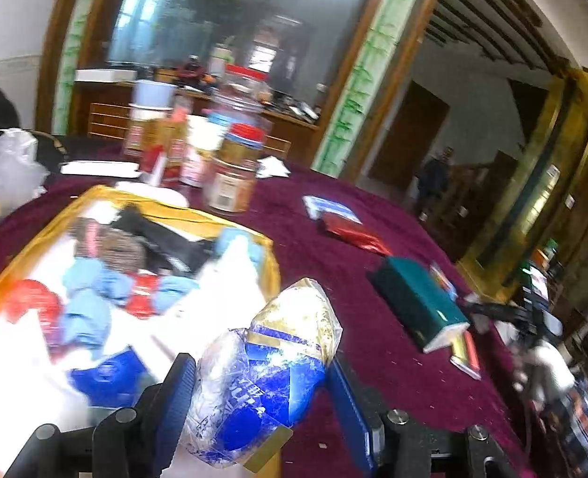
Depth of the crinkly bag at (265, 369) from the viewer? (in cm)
9.6 centimeters.
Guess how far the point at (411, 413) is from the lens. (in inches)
9.8 inches.
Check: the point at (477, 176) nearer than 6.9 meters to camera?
Yes.
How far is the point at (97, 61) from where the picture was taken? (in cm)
101.3 centimeters.
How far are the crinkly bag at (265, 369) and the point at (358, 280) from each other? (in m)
0.354 meters.
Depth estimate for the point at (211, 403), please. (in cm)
9.2 centimeters.
